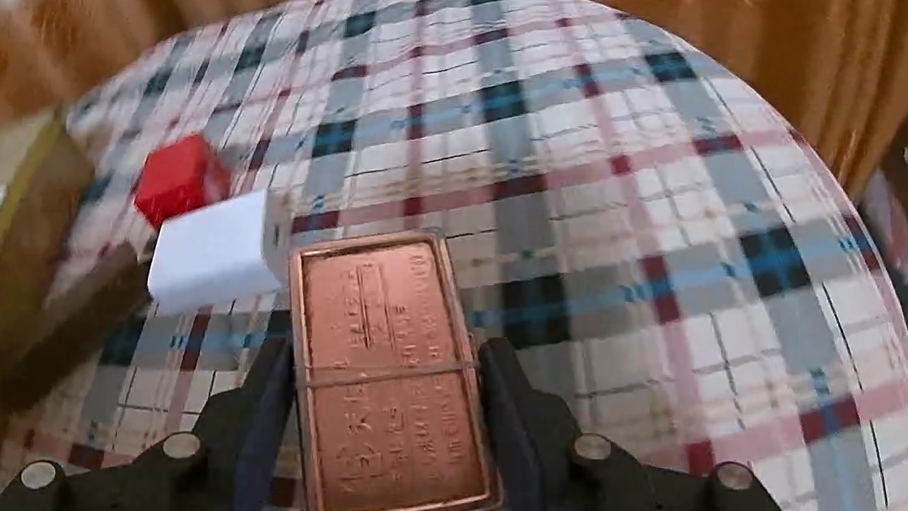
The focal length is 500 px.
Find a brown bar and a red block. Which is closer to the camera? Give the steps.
Brown bar: pixel (397, 451), depth ≈ 9.8 cm
Red block: pixel (184, 176), depth ≈ 20.0 cm
Compare the depths: 9.8 < 20.0
Closer: brown bar
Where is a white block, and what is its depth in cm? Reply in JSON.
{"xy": [221, 253], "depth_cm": 17.3}
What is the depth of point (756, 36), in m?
0.439
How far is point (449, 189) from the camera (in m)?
0.192
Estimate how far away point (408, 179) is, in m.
0.202
